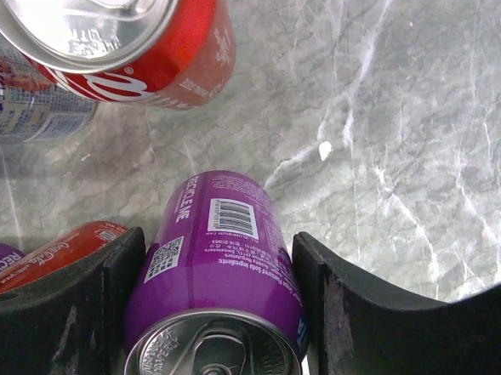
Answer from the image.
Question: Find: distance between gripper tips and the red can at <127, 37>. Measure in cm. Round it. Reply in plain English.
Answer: I estimate 9 cm.

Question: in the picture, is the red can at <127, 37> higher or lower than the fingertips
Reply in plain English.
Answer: In the picture, the red can at <127, 37> appears higher than the fingertips.

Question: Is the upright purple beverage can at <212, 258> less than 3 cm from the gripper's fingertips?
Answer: no

